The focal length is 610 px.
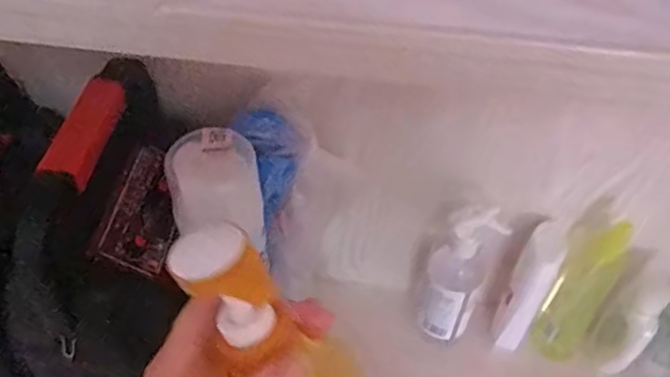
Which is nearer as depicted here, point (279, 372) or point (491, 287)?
point (279, 372)

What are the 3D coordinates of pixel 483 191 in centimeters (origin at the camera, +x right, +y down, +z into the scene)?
(13.6, 0.3, 57.9)

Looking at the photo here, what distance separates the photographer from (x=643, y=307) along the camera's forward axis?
0.605 m

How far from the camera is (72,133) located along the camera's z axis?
0.427 metres

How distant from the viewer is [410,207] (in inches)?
24.10

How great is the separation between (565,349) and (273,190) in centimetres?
36.6

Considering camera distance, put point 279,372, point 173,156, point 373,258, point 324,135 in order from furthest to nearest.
point 373,258, point 324,135, point 173,156, point 279,372

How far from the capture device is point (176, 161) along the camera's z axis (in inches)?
15.77

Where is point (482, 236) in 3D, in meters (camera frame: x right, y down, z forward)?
(0.135, 0.044, 0.579)

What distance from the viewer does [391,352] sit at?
74.5 centimetres

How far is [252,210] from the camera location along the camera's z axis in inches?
17.25

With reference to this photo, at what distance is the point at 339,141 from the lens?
0.563m

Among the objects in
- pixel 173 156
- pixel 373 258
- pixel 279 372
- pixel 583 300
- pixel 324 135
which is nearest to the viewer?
pixel 279 372

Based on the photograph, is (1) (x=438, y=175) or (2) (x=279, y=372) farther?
(1) (x=438, y=175)

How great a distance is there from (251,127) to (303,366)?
0.281 meters

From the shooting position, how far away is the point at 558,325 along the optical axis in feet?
2.140

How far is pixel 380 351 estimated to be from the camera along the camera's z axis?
29.59 inches

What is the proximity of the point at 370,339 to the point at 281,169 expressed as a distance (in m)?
0.331

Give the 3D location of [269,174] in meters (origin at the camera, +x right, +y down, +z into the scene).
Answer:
(-0.056, -0.012, 0.505)

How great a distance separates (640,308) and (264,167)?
384mm

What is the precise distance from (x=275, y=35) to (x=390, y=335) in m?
0.618

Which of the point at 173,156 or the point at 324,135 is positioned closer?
the point at 173,156

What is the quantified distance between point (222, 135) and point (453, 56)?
0.263 m
